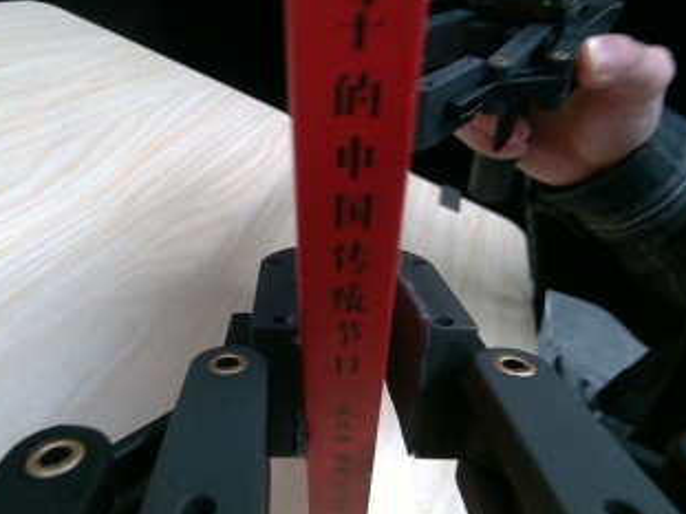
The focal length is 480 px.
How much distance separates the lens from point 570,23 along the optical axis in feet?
0.700

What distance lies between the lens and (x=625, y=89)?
8.99 inches

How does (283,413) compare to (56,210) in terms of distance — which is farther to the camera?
(56,210)

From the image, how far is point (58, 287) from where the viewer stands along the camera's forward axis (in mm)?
234

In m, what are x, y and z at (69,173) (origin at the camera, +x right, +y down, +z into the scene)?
(-0.185, -0.057, 0.307)

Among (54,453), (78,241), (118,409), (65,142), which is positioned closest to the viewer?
(54,453)

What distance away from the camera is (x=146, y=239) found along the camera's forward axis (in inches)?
11.34

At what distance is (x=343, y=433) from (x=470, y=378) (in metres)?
0.022

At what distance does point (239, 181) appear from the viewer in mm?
380

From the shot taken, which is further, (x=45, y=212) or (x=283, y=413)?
(x=45, y=212)

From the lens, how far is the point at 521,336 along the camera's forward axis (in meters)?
0.359

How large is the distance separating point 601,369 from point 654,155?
142.0 centimetres

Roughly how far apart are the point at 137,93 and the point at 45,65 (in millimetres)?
83

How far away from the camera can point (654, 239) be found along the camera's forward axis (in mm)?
307

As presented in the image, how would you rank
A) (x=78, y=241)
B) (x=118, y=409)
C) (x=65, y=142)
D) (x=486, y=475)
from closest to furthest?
(x=486, y=475) → (x=118, y=409) → (x=78, y=241) → (x=65, y=142)

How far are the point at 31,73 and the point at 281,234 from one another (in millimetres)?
268

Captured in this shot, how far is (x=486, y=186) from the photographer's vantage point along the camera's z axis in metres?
0.295

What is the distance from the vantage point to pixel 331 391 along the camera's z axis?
74 millimetres

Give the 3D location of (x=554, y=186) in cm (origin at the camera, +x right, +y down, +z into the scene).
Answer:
(13.1, -4.4, 31.0)

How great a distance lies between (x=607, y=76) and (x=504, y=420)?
0.200 m

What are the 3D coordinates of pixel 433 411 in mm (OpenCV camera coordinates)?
(15, 25, 80)

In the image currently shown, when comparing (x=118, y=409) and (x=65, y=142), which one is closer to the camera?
(x=118, y=409)

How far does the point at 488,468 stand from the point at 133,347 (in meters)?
0.196
